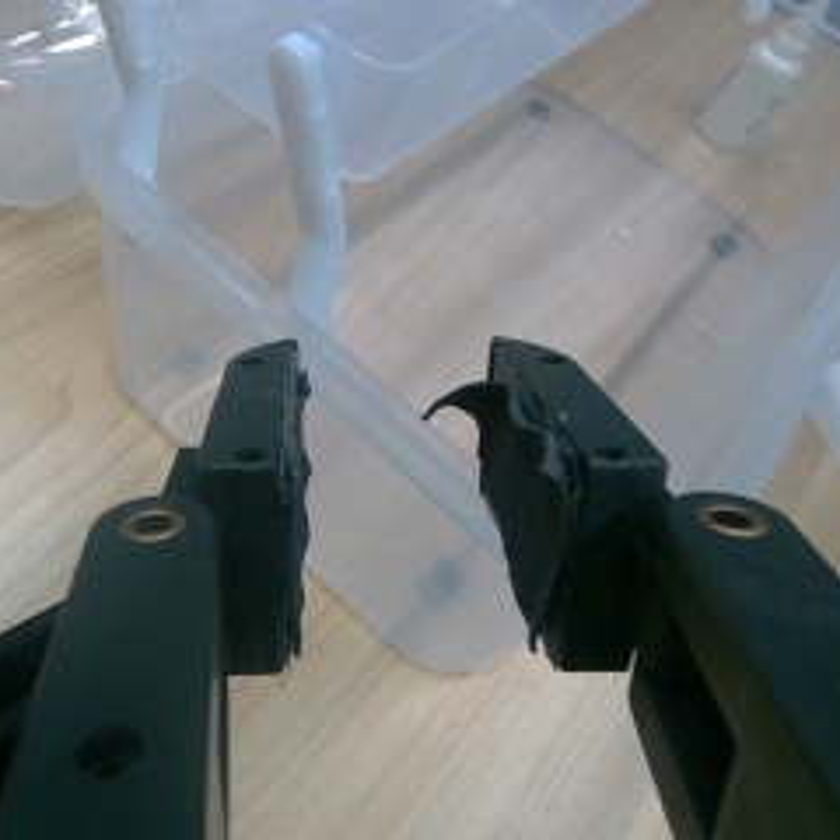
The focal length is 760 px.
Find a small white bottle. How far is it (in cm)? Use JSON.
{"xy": [764, 78], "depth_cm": 39.3}
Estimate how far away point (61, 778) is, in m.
0.05
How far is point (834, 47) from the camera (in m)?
0.35
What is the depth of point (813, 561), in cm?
7.0
